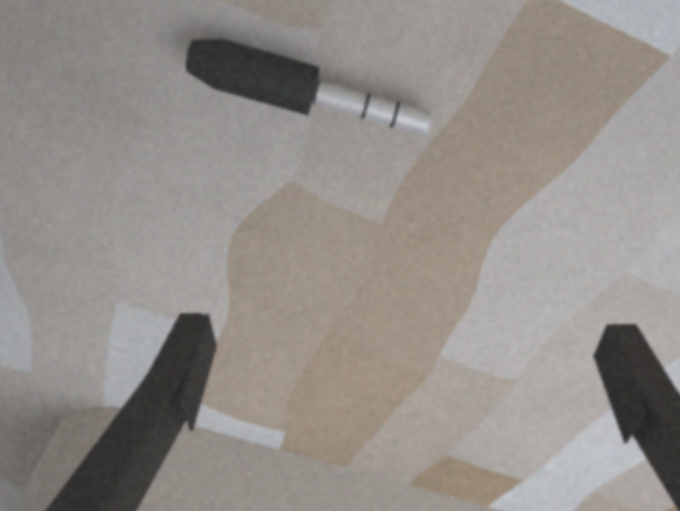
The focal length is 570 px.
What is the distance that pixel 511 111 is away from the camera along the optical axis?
5.70 inches

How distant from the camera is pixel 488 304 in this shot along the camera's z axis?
0.625 feet

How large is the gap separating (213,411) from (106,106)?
5.72 inches

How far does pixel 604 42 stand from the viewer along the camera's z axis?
0.131 m

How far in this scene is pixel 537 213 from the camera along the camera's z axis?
6.47 inches

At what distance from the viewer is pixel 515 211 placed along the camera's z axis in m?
0.165

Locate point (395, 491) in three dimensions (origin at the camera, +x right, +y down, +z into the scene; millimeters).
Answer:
(27, 115, 273)

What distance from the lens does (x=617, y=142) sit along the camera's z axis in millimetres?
147

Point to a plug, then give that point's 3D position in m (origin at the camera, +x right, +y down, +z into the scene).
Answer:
(293, 84), at (-0.011, -0.040, 0.135)

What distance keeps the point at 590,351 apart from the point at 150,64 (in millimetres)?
169

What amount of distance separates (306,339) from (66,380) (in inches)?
4.45

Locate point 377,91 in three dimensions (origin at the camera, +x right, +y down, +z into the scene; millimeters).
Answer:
(10, -41, 145)

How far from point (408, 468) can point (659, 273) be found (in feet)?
0.491

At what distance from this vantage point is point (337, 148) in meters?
0.157

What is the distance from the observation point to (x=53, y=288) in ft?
0.685
